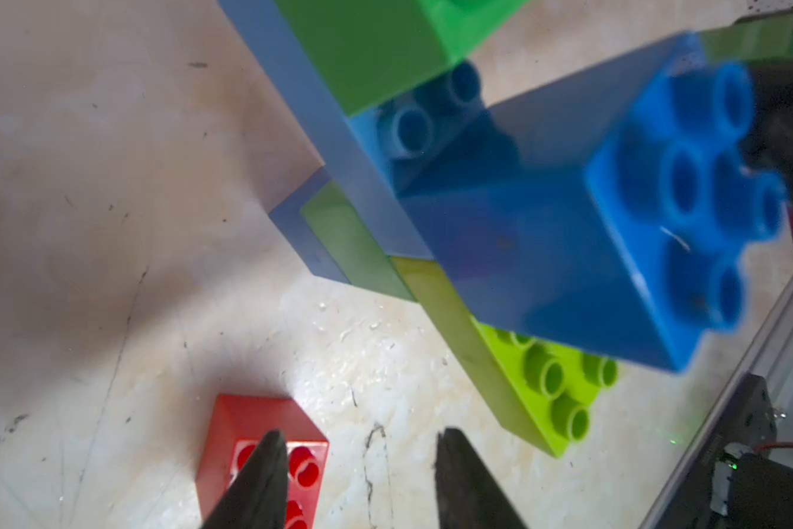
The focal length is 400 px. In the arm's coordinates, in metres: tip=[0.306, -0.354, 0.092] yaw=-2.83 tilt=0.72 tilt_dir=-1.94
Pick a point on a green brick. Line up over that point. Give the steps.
Green brick: pixel (538, 380)
Spot straight below the gripper: (269, 373)
Offset right in the image ≈ 0.033 m
Offset up in the image ≈ 0.018 m
Image right, in the arm's axes = (cos(yaw), sin(yaw)) = (cos(-2.83), sin(-2.83)) = (-0.952, -0.307)
Image up, in the arm's axes = (-sin(yaw), cos(yaw)) = (0.307, -0.952)
Move = offset right × image right + offset up × image up = 0.033 × (-0.952, -0.307) + 0.018 × (0.307, -0.952) = (-0.026, -0.027) m
New position = tip + move = (0.306, -0.354) + (-0.026, -0.027) = (0.280, -0.381) m
Length of the move = √((-0.026)² + (-0.027)²) = 0.037 m
Lined up before the move (within 0.02 m)? 0.037 ≥ 0.02, so no
